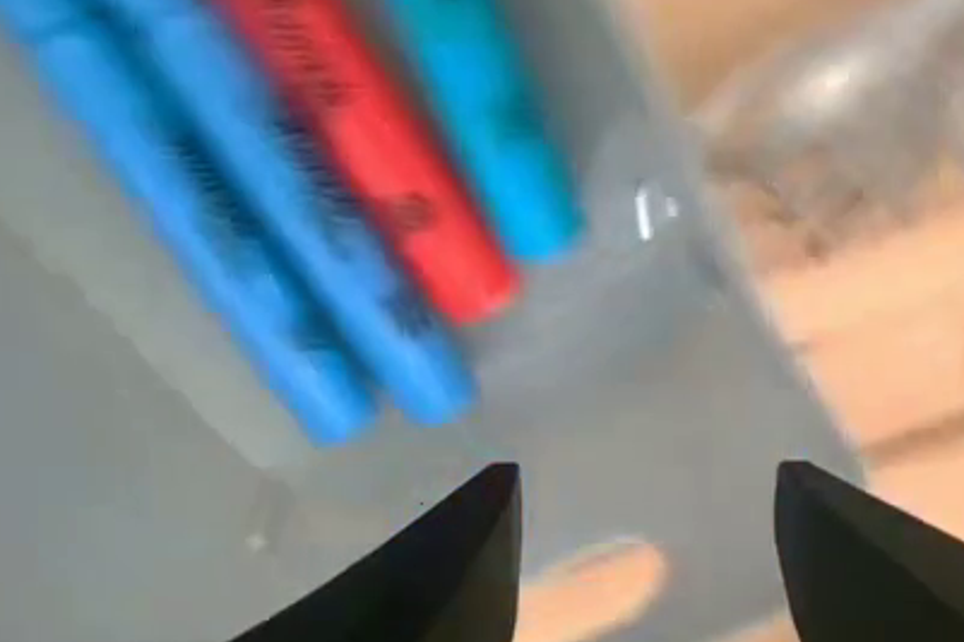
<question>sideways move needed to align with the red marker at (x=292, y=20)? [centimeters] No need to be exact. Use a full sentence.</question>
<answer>Lining my fingers up with the red marker at (x=292, y=20) takes a sideways move of 6 centimeters to the left.</answer>
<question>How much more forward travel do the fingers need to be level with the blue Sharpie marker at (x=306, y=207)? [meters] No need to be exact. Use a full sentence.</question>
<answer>To be level with the blue Sharpie marker at (x=306, y=207), the gripper must still advance 0.06 meters.</answer>
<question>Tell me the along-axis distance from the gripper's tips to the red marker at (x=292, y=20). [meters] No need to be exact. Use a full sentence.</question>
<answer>The gripper's remaining advance to be level with the red marker at (x=292, y=20) is 0.05 meters.</answer>
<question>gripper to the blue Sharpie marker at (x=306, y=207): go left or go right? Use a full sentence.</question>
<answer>In the photo, the blue Sharpie marker at (x=306, y=207) is found to the left of the gripper.</answer>
